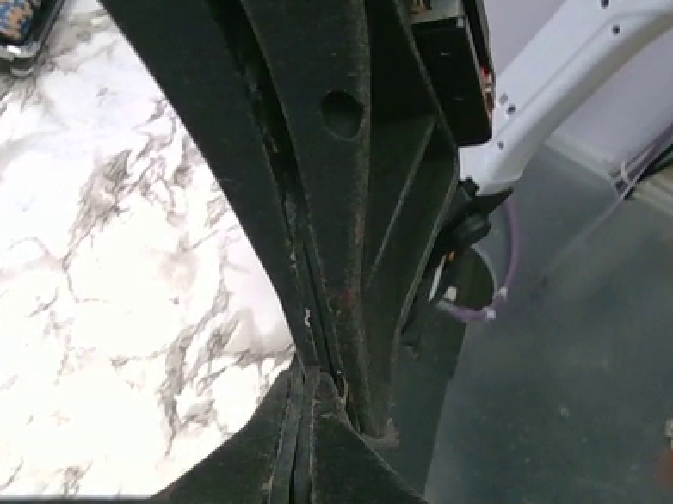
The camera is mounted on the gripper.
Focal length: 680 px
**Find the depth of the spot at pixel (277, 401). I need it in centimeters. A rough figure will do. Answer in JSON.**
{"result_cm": 12}

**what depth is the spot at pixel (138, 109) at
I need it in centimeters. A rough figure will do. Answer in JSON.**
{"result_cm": 64}

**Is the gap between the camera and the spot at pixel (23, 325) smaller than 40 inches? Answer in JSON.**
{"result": true}

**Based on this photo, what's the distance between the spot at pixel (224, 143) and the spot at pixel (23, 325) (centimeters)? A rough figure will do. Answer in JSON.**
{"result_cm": 42}

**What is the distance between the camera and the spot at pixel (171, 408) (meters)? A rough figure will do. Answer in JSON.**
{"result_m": 0.50}

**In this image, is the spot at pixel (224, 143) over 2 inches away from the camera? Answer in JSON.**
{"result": true}

